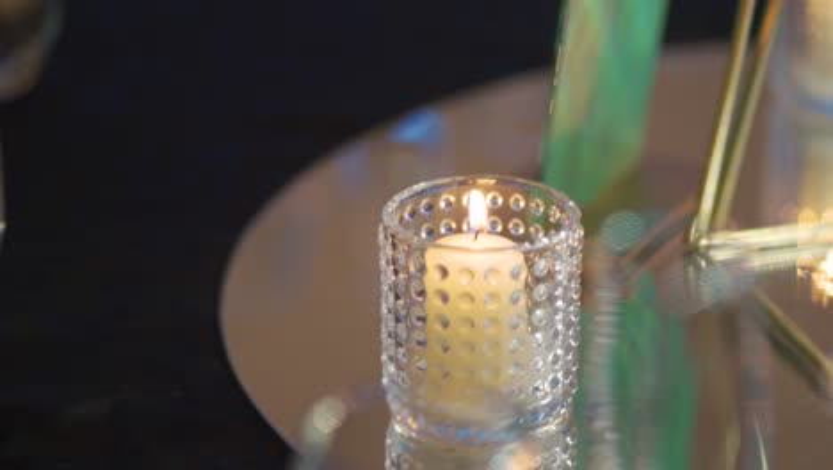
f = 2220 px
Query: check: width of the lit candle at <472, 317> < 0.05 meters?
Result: yes
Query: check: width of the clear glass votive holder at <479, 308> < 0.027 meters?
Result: no
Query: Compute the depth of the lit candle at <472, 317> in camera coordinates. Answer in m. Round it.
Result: 0.73 meters
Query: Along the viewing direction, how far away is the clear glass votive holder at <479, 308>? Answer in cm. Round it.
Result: 73 centimeters
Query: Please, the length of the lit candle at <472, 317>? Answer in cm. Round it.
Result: 7 centimeters
